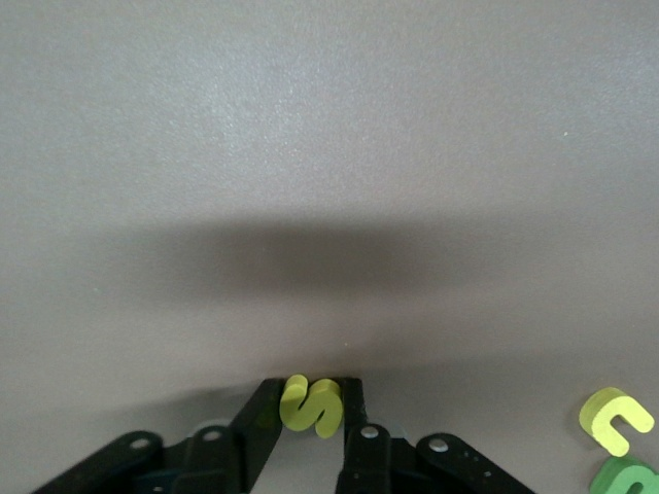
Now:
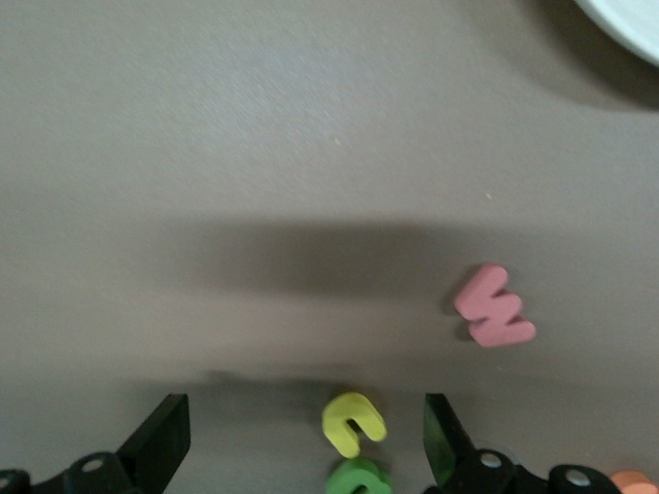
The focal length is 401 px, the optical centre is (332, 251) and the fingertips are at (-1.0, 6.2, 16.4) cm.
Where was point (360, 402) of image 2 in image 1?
[622, 395]
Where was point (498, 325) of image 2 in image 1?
out of view
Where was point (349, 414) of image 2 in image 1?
[616, 409]
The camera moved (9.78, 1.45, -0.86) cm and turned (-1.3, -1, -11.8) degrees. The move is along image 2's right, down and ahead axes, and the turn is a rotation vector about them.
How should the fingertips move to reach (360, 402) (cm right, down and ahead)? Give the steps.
Match in image 1: (622, 395)
Lens distortion: small
Without the rotation = (622, 395) rotated by (1.3, 1, 11.8) degrees = (595, 443)
Disparity in x = 595 - 360 = 235 px
Pixels from centre = 595 - 332 = 263 px
Depth = (focal length × move right - pixels from centre × move ahead) / disparity = (401 × 9.78 - 263 × (-0.86)) / 235 = (3921.78 - (-226.18)) / 235 = 4147.96 / 235 = 17.7 cm
Right of the camera = (x - centre x) × depth / focal length = (360 - 332) × 17.7 / 401 = 1.2 cm
Down from the camera = (y - centre y) × depth / focal length = (402 - 251) × 17.7 / 401 = 6.7 cm
Offset = (right, down, depth) - fingertips = (1.2, 6.7, 17.7) - (-1.0, 6.2, 16.4) = (2.2, 0.5, 1.3) cm
If I closed now, would that point be between the fingertips? maybe
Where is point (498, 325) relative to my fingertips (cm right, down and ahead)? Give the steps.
Match in image 1: out of view, so can't triangulate
Depth by eye ≈ 16.7 cm
Right of the camera = (x - centre x) × depth / focal length = (498 - 332) × 16.7 / 401 = 6.9 cm
Down from the camera = (y - centre y) × depth / focal length = (325 - 251) × 16.7 / 401 = 3.1 cm
Offset = (right, down, depth) - fingertips = (6.9, 3.1, 16.7) - (-1.0, 6.2, 16.4) = (7.9, -3.1, 0.3) cm
If I closed now, would that point be between the fingertips? no
